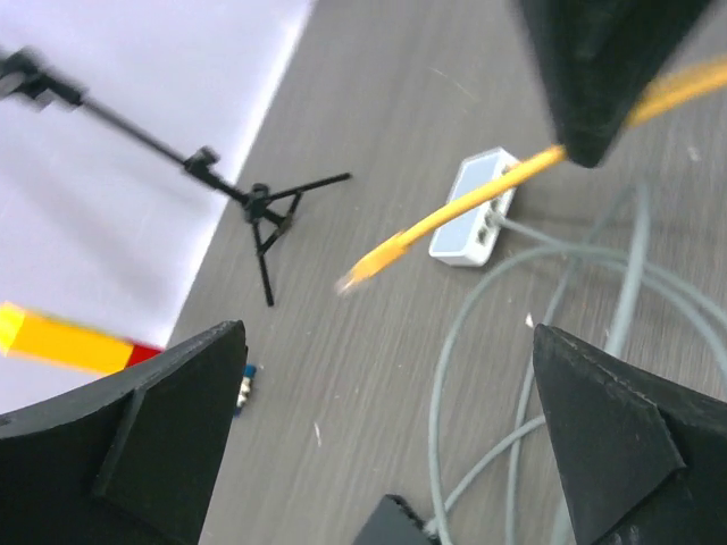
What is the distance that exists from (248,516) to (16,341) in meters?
0.273

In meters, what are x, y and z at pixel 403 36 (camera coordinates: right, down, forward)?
(0.055, -0.313, 0.648)

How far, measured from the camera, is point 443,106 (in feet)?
1.825

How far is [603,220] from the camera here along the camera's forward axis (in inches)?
15.63

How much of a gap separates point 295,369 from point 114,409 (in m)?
0.471

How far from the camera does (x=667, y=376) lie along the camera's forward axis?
12.97 inches

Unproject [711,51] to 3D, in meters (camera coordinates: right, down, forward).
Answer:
(0.294, -0.187, 0.392)

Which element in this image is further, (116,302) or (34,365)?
(116,302)

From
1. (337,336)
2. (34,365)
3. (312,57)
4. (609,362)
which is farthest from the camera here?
(312,57)

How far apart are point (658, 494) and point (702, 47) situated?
464 mm

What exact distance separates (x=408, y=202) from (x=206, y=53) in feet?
1.381

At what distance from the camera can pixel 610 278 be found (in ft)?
1.239

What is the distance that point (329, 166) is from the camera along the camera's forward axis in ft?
2.105

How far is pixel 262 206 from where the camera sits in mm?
597

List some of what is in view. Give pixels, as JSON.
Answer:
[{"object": "plug", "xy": [370, 267]}]

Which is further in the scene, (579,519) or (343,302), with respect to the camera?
(343,302)

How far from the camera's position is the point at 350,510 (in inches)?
17.44

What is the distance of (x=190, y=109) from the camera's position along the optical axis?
728 millimetres
